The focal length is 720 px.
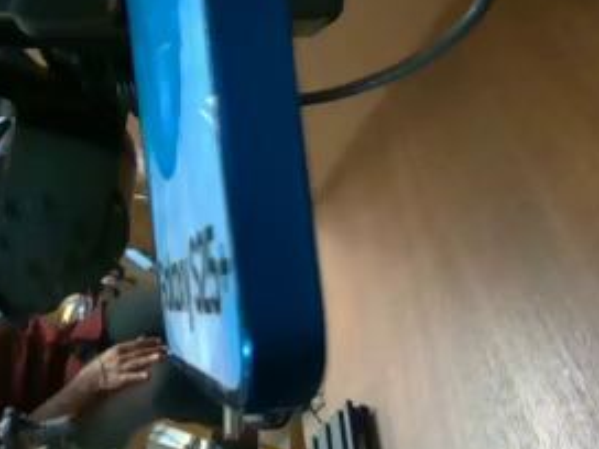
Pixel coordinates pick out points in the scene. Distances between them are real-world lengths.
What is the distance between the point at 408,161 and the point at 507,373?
11.37 inches

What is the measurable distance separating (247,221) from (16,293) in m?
0.207

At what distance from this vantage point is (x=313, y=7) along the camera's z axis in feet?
0.550

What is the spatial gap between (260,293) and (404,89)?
743mm

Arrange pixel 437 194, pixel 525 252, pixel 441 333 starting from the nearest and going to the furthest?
pixel 525 252 < pixel 441 333 < pixel 437 194

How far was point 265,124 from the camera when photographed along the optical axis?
62 millimetres

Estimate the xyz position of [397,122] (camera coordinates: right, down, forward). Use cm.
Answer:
(10.0, -10.5, 75.8)

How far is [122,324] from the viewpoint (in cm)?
178.0

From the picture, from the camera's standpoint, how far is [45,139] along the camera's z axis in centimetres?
23.5

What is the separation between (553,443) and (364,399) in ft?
0.713

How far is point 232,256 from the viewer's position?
6.0cm

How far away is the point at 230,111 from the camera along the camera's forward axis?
61 millimetres

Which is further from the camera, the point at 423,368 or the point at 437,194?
the point at 437,194

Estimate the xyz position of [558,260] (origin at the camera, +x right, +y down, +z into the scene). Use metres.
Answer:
(0.162, 0.023, 0.462)

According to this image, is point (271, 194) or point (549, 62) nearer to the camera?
point (271, 194)

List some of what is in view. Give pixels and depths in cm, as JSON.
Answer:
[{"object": "plug", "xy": [236, 447], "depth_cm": 8.9}]

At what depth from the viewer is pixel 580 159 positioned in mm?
484

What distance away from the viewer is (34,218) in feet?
0.782
